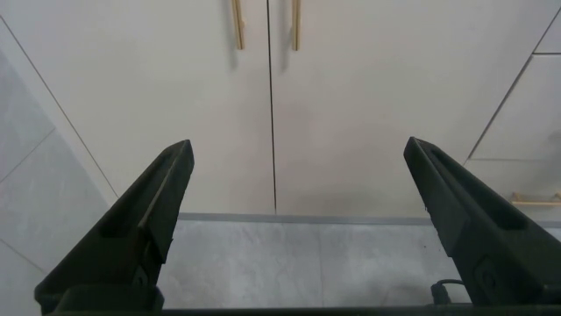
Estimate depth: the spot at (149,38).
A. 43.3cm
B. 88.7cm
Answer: A. 43.3cm
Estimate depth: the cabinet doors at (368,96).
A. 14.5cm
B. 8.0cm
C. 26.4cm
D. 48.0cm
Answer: D. 48.0cm
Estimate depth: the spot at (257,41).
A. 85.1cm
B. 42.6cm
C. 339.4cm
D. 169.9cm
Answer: B. 42.6cm
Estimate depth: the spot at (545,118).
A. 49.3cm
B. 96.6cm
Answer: A. 49.3cm
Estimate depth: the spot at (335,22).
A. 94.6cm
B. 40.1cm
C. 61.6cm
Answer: B. 40.1cm
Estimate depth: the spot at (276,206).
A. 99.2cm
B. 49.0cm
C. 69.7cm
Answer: C. 69.7cm
